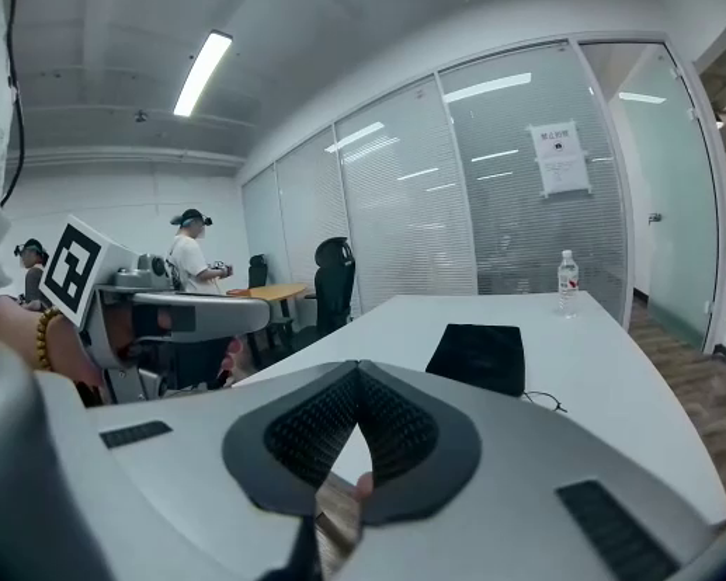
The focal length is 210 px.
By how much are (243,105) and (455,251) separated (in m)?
3.64

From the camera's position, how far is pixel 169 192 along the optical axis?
2.35 meters

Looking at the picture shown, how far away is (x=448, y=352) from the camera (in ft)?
1.86

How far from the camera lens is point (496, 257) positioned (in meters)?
1.34

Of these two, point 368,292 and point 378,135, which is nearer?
point 378,135

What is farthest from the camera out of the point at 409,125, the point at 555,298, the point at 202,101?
the point at 202,101

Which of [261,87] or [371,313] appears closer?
[371,313]

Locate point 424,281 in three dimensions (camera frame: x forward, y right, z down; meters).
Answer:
(1.706, 0.504, -0.069)

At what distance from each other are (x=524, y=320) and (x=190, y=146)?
432.4cm

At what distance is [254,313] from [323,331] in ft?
3.80

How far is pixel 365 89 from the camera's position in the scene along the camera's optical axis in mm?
1475

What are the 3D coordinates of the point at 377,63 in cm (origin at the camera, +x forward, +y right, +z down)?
(132.5, 13.6, -208.0)

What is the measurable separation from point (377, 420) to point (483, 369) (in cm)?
47.9

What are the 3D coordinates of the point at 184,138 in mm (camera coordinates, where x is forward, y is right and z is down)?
(2204, -2807, -2266)

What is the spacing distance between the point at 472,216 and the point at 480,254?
27.7 centimetres

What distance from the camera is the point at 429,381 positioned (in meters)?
0.09

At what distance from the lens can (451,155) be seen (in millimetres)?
1296

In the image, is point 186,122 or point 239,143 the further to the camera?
point 239,143

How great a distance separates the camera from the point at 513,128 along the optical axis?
39.25 inches

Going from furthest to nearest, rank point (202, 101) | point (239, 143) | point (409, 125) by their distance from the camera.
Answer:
point (239, 143) > point (202, 101) > point (409, 125)

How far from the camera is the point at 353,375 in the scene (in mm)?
103

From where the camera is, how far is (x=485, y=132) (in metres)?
1.11

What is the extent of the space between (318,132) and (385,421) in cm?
257.0
